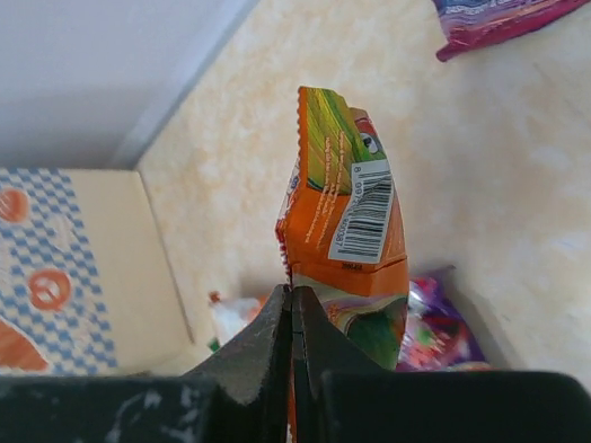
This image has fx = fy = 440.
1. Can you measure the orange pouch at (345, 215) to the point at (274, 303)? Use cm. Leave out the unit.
4.7
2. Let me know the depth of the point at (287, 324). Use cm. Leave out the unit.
10.9
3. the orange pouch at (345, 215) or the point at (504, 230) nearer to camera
orange pouch at (345, 215)
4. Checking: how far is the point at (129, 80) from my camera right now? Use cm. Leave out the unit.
56.0
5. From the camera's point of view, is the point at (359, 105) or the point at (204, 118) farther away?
point at (204, 118)
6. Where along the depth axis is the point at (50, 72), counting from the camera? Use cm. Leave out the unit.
50.6
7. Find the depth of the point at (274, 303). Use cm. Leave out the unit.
12.5
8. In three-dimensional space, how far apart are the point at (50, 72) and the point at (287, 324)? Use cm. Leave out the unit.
52.0
